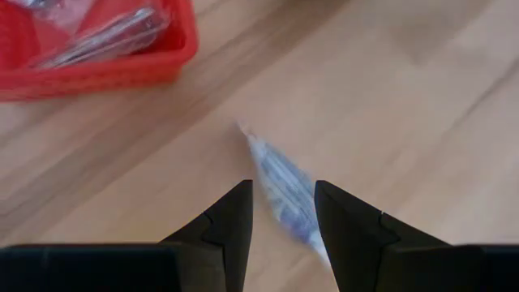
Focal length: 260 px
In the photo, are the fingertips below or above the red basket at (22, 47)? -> Below.
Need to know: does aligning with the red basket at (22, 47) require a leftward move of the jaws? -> yep
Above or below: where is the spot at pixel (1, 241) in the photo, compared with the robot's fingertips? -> Below.
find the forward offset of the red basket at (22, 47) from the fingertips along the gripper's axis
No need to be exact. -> About 4 centimeters.
